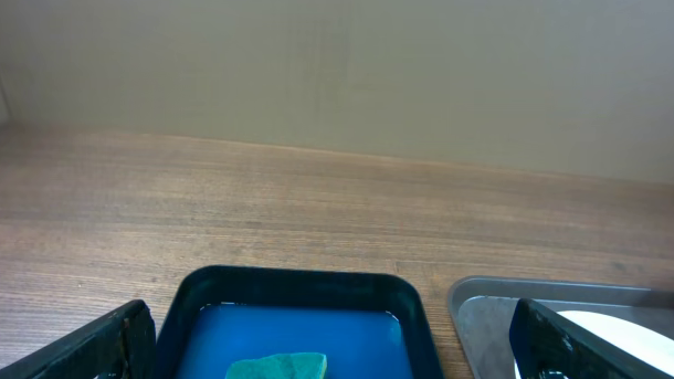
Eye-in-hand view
Taking 10cm as the threshold, is the green sponge at [274, 371] beyond it from the camera?
=> Yes
I want to know how far the smaller deep-blue tray at [299, 282] is from the camera. [centimetres] Leave out the unit.
=> 30.1
I need the actual distance from the smaller deep-blue tray at [299, 282] to the green sponge at [274, 371], not the on-screen one. [centimetres] Leave out the unit.
=> 8.2
Tell me the distance between the point at [203, 335] and the point at [274, 42]. [centimetres] Leave out the unit.
=> 42.5
How far is the dark tray at [487, 323] from me, looking through this camera? [centimetres] Leave out the unit.
=> 32.1
From this vantage point, how far off is the point at [508, 254]? [centimetres] Leave out the unit.
=> 41.7
